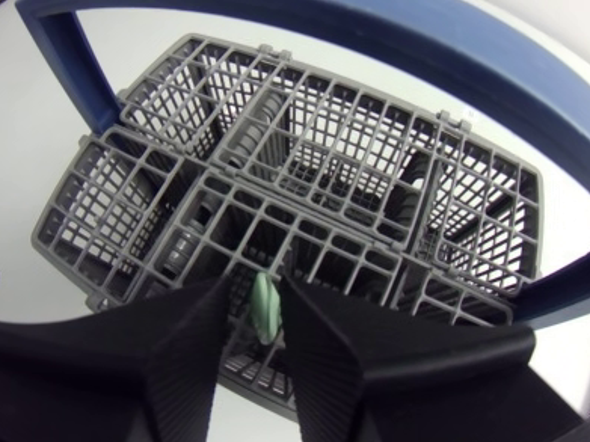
Q: distance between the point at <162, 332> and the pale green cutlery handle at <264, 303>? They're about 0.053 m apart.
Which sits further from the lens, the point at <385, 423> or the pale green cutlery handle at <264, 303>? The pale green cutlery handle at <264, 303> lies farther out.
Estimate the extra distance from the camera to the point at <104, 302> compared with the point at <162, 332>. The point at <104, 302> sits 0.069 m further back.
Give me the range from the camera to the point at <150, 135>. Roughly 0.146 m.
Please report the distance between the lens and the point at <218, 193>. Its depth is about 0.138 m.
Now determine: the point at <65, 107> or the point at <284, 80>, which is farther from the camera? It's the point at <65, 107>.
